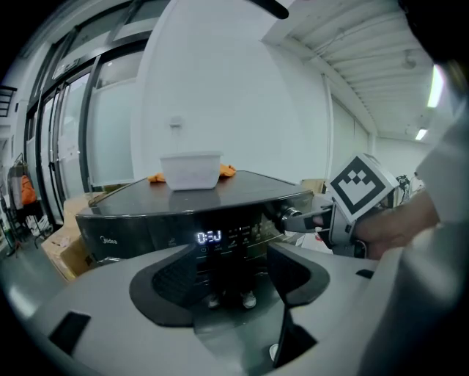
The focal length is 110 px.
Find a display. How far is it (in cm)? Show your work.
Position in the image: (207, 236)
Edges: (196, 239), (220, 235)
Span in pixels = √((220 − 196)² + (239 − 235)²) = 24 px
Real span ≈ 4.2 cm
Distance = focal length × real span ÷ span in pixels = 110 × 4.2 ÷ 24 = 19.2 cm
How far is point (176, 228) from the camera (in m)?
0.160
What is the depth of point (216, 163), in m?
0.264
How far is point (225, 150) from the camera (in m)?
0.908
